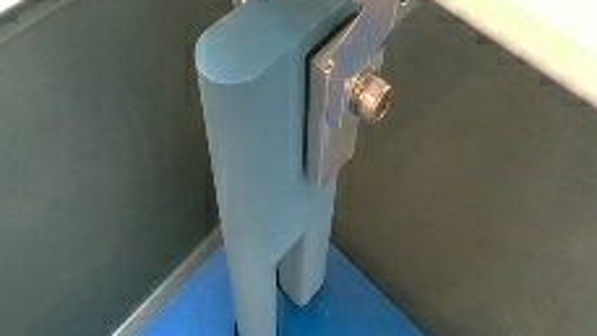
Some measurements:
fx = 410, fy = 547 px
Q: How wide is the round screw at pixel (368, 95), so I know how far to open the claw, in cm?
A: Width-wise, the round screw at pixel (368, 95) comes in at 1.1 centimetres.
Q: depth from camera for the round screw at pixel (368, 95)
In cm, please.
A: The z-distance from the camera to the round screw at pixel (368, 95) is 11.4 centimetres.
